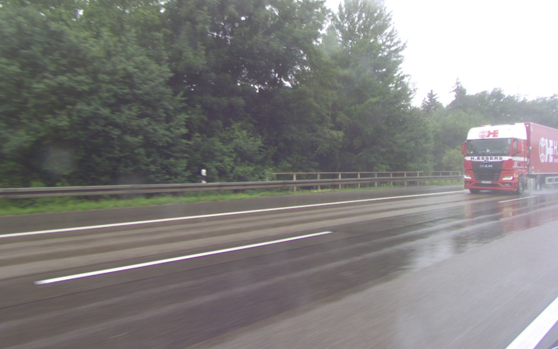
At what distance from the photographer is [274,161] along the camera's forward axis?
2686cm

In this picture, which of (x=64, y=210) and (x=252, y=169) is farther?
(x=252, y=169)

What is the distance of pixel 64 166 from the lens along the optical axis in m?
14.4

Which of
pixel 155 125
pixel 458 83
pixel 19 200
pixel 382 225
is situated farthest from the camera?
pixel 458 83

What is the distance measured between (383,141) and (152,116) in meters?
22.2

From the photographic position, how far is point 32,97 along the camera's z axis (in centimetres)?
1295

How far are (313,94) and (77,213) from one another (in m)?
20.3

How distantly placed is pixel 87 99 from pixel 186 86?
23.7 ft

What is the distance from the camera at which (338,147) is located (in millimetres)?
34630

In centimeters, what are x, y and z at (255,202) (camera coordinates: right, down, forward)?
(-94, 104, 1487)

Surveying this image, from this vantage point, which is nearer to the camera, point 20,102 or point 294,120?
point 20,102

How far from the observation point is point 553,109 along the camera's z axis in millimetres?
79975

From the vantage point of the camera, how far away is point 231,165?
22537 millimetres

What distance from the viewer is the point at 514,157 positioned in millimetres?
21364

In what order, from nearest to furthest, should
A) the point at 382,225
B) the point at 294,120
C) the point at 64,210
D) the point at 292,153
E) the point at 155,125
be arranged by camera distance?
the point at 382,225, the point at 64,210, the point at 155,125, the point at 294,120, the point at 292,153

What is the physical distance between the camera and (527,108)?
83.3 metres

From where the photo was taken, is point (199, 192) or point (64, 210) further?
point (199, 192)

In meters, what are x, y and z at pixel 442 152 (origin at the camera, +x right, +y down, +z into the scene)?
(20.97, -2.73, 51.41)

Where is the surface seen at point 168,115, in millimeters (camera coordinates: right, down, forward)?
(-5788, -2972, 19615)

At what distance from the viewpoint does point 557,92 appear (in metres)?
81.6

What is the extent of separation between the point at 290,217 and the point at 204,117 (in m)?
12.4

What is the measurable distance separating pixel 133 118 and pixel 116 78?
68.6 inches

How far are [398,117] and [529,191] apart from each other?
13.2m
